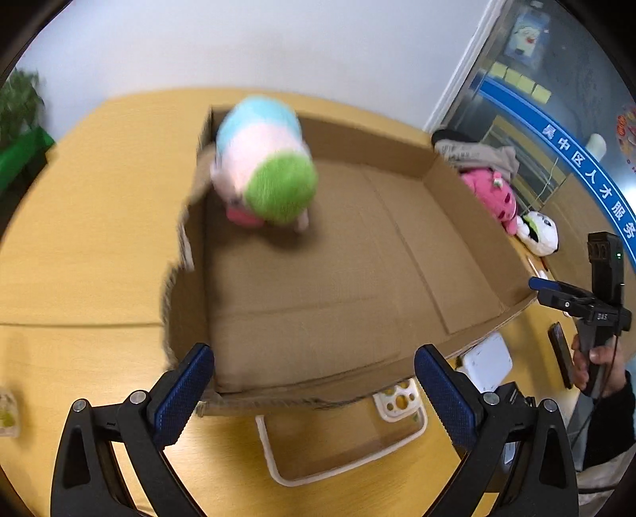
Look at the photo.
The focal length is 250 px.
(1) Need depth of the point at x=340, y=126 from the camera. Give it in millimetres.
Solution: 328 millimetres
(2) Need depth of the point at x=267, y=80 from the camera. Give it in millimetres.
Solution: 618 millimetres
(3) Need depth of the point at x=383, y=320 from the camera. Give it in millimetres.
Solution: 235 millimetres
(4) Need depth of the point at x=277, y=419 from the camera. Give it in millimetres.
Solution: 160 millimetres
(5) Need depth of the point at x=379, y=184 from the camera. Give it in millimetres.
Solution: 389 millimetres
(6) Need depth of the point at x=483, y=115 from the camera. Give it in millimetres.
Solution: 716 millimetres
